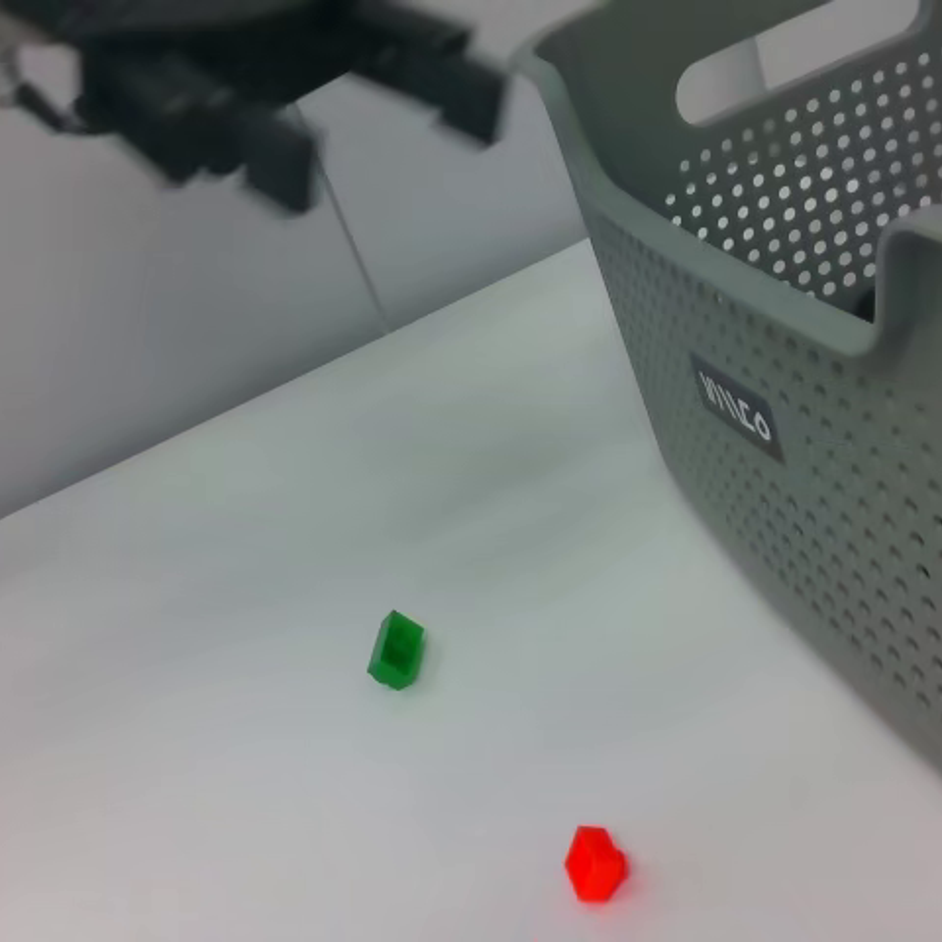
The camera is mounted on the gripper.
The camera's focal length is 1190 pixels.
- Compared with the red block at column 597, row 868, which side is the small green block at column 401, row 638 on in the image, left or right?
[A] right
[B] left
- [B]
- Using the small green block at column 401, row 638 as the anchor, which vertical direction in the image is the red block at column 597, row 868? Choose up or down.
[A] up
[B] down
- [B]
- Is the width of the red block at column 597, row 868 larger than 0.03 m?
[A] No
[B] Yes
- [A]
